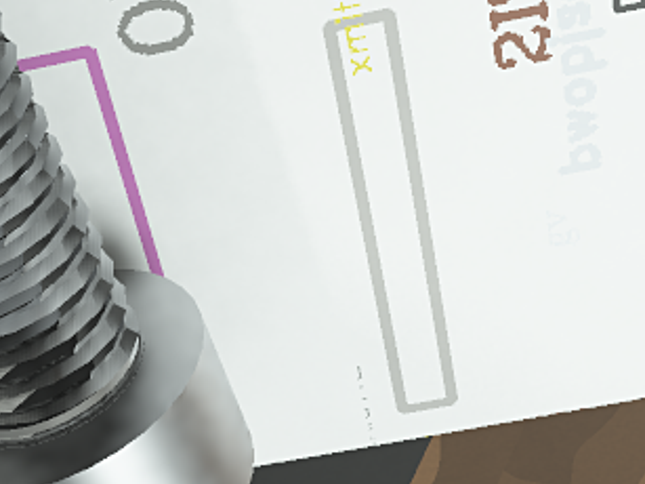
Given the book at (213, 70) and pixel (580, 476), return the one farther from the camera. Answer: pixel (580, 476)
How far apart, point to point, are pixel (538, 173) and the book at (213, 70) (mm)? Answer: 33 millimetres
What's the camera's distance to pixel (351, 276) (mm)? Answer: 151 millimetres
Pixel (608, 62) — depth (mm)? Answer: 140 millimetres
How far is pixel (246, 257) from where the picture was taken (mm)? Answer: 149 millimetres
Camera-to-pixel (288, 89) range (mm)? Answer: 138 millimetres
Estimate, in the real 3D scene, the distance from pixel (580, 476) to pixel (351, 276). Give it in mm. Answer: 62 millimetres
